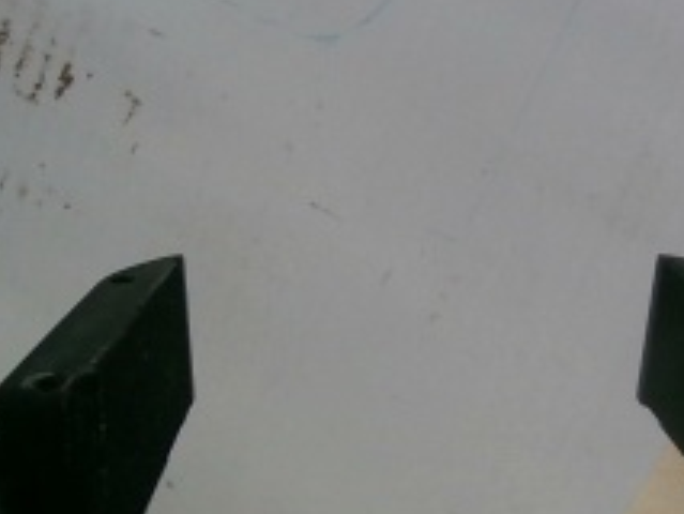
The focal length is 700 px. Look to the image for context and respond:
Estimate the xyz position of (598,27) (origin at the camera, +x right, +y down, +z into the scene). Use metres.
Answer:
(0.107, -0.096, 0.289)

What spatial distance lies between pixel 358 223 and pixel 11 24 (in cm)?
18.0

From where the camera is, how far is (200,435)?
0.325 m

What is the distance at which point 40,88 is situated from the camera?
317mm

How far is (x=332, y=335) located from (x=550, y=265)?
101mm

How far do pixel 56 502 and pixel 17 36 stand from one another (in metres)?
0.298

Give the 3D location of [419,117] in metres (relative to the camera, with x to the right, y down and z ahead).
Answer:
(0.033, -0.060, 0.300)

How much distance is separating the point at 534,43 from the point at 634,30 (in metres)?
0.041

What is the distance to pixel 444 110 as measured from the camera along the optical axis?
299 millimetres

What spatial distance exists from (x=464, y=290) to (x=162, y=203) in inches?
5.52

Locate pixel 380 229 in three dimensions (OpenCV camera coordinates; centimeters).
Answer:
(1.7, -1.2, 30.7)

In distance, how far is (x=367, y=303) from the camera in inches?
12.23

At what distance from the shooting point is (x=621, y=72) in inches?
11.40

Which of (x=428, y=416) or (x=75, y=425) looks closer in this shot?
(x=75, y=425)

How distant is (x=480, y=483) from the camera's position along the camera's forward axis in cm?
31.3

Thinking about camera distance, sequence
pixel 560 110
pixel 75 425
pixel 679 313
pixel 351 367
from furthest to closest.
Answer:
1. pixel 351 367
2. pixel 560 110
3. pixel 679 313
4. pixel 75 425

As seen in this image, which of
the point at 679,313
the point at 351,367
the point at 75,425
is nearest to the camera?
the point at 75,425

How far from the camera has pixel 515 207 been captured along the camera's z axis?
0.300m

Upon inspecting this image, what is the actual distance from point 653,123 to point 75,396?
0.918 ft

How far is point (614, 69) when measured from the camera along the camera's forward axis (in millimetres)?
290

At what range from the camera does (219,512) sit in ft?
1.077

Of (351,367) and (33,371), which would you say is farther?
(351,367)
